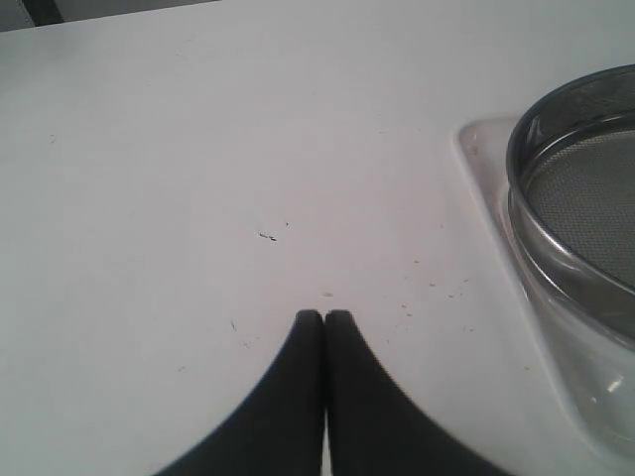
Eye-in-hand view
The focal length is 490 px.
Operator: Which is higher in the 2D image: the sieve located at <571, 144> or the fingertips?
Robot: the sieve located at <571, 144>
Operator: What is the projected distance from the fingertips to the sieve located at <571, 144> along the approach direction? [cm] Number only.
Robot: 23.0
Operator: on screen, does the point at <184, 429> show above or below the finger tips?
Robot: below
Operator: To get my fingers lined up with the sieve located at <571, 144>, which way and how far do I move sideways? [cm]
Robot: right: 17.2
